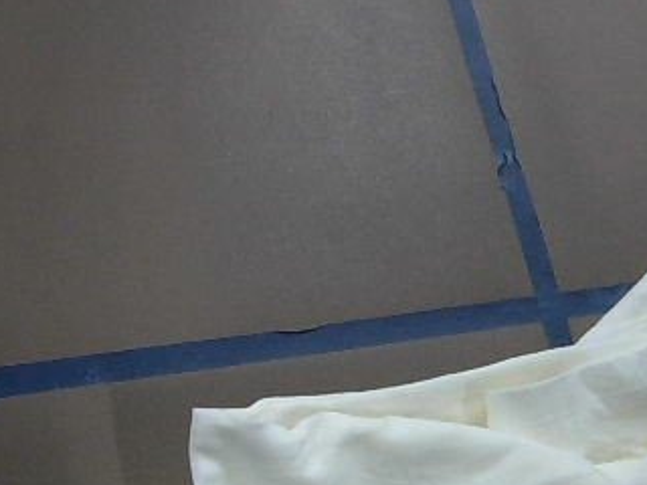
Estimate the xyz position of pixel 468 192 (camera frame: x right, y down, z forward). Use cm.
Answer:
(5.4, -1.8, 35.6)

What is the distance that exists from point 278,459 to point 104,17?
0.574ft

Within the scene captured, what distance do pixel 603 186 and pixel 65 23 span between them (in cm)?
21.3

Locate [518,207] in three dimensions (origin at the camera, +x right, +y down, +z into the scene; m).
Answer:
(0.073, -0.013, 0.359)

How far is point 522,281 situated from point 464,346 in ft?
0.116

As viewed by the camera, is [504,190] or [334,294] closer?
[334,294]

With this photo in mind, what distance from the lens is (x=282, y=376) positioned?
314 mm

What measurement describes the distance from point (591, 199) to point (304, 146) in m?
0.114

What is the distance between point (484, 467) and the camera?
0.299 metres

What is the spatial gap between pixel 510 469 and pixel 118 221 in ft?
0.504

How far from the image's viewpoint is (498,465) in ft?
0.983

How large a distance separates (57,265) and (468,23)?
190 mm

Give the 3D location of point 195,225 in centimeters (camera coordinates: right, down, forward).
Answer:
(-4.5, -0.6, 32.6)

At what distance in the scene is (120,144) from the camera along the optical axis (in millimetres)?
331

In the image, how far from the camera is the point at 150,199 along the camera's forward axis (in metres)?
0.326

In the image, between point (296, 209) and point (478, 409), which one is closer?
point (478, 409)

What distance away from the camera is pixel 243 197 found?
334mm

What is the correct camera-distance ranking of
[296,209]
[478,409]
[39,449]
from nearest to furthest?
[39,449], [478,409], [296,209]

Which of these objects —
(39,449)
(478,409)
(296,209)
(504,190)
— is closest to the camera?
(39,449)

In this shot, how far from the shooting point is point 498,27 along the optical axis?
38.8 centimetres

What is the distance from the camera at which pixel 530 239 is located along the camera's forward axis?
0.356 meters

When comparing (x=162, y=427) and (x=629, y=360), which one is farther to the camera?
(x=629, y=360)

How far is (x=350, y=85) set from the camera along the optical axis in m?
0.361
